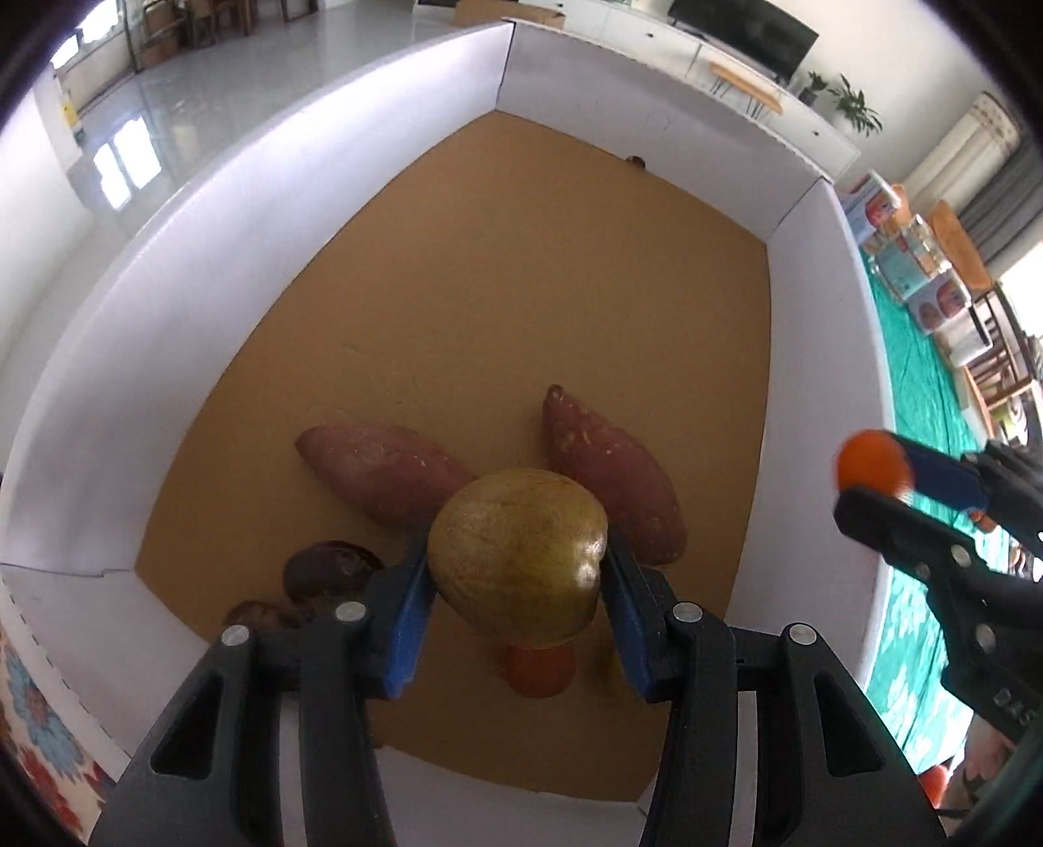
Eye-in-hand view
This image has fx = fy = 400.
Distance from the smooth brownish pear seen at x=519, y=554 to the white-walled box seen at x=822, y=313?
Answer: It comes to 23.8 centimeters.
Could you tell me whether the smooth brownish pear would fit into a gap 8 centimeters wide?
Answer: Yes
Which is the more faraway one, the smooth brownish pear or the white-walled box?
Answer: The white-walled box lies farther out.
